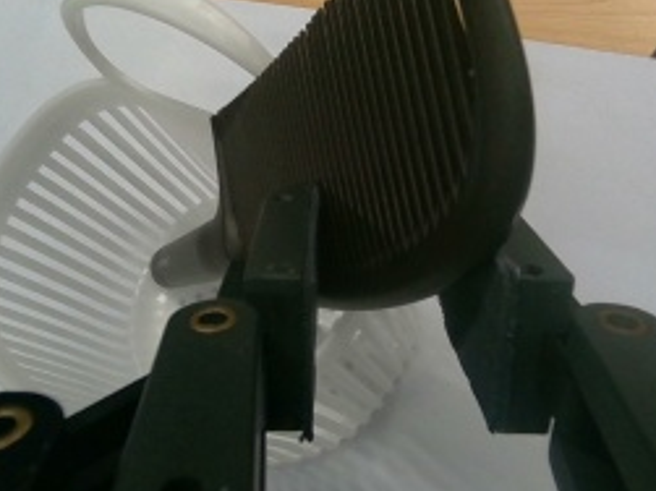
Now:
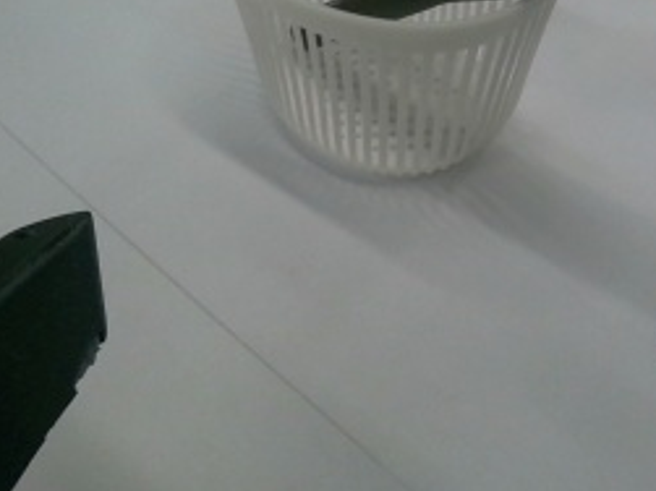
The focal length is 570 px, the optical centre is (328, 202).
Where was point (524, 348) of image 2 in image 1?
out of view
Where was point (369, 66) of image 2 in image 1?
hidden
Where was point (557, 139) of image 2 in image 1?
hidden
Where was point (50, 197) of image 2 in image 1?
out of view
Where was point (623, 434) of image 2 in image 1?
out of view
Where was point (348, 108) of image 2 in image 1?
hidden
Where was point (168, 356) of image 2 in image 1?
out of view
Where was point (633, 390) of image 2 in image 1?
out of view
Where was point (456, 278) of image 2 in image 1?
out of view
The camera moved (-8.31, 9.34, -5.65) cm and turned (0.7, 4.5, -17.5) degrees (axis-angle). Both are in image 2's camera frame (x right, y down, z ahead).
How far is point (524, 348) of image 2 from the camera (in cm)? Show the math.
Same point in image 1: out of view, so can't triangulate
Depth by eye ≈ 21.4 cm
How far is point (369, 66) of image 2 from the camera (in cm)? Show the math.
Same point in image 1: hidden, so can't triangulate
Depth by eye ≈ 19.7 cm
